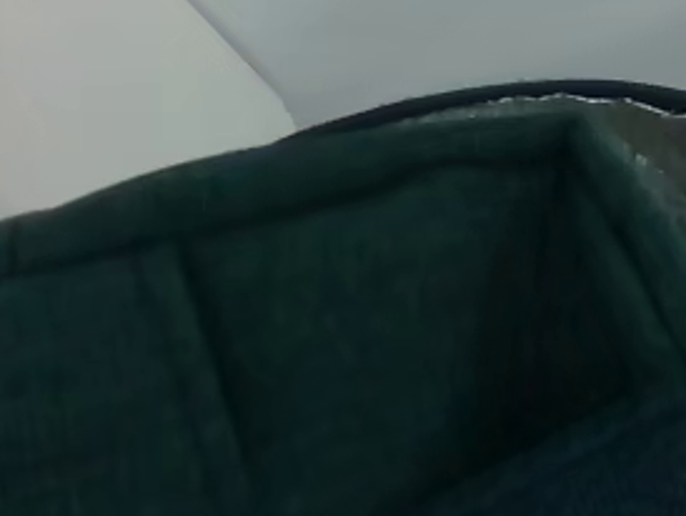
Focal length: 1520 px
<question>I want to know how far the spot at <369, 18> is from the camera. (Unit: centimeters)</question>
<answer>80.5cm or so.</answer>
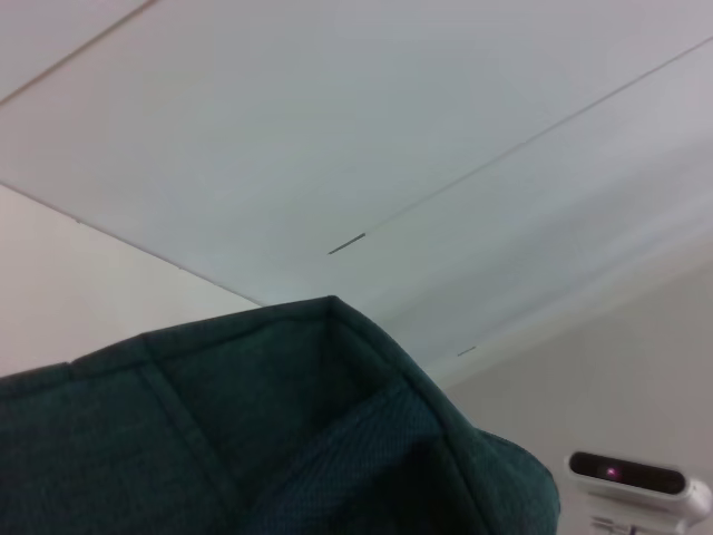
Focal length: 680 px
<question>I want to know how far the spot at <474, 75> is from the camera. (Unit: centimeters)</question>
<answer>52.3cm or so.</answer>
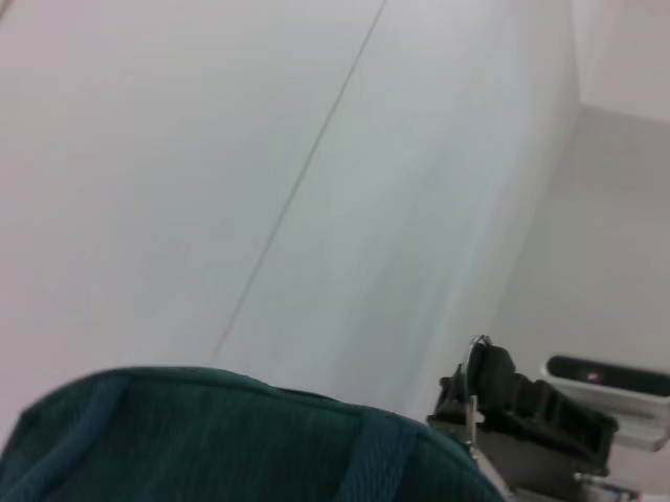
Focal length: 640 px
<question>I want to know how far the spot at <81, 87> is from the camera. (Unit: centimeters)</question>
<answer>47.6cm or so.</answer>
